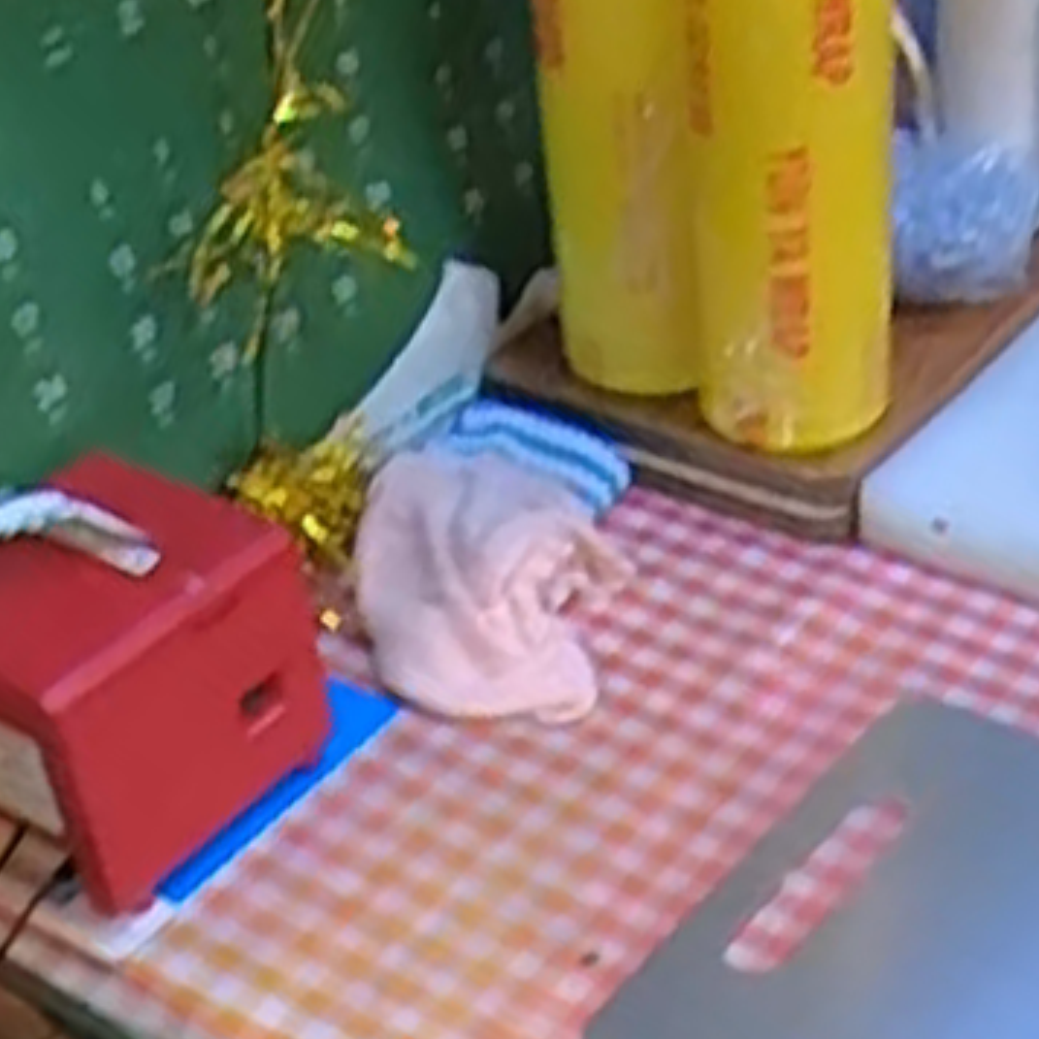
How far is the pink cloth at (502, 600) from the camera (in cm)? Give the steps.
Edges: (350, 569), (628, 569)
Actual size ≈ 12.6 cm
Apparent size = 628 - 350 = 278 px
Focal length ≈ 1980 px
Depth = focal length * actual size / apparent size = 1980 * 12.6 / 278 = 89.7 cm
